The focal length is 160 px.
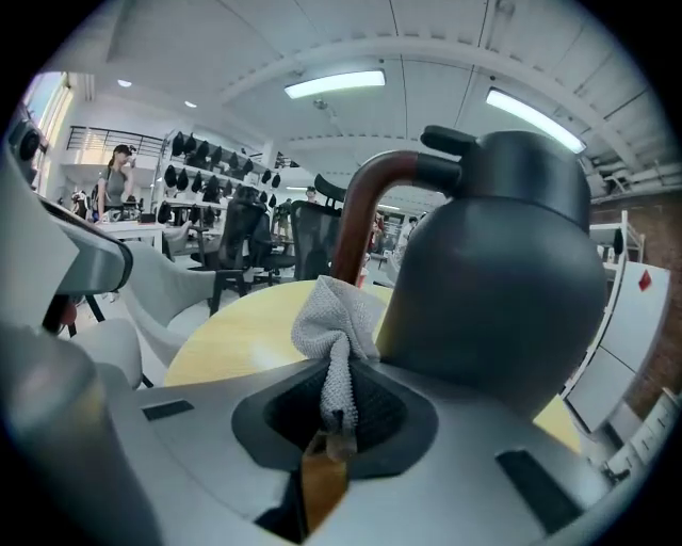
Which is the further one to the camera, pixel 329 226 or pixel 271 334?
pixel 329 226

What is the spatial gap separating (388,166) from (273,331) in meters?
0.221

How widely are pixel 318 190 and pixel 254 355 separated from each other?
34.27 inches

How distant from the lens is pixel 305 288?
14.55 inches

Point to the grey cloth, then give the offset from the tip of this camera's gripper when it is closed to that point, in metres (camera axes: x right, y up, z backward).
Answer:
[335,320], offset (0.003, 0.025, 0.005)

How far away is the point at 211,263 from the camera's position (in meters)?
1.375

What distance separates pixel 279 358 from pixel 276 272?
207.9cm

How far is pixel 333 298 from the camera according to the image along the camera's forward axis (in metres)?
0.104

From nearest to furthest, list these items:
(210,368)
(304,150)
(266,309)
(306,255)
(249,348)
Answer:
(210,368)
(249,348)
(266,309)
(306,255)
(304,150)

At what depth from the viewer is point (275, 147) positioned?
2895mm

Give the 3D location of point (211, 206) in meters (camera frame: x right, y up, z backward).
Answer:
(-1.852, 1.012, -1.828)

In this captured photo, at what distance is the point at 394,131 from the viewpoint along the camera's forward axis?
2.220 metres

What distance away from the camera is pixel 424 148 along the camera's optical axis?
2356mm

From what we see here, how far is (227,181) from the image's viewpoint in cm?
190.7

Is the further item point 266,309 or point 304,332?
point 266,309

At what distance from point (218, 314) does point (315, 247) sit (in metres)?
0.754

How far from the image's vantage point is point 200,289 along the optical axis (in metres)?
0.531

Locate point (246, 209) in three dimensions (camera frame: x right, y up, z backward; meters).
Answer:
(-0.876, 0.626, -1.305)
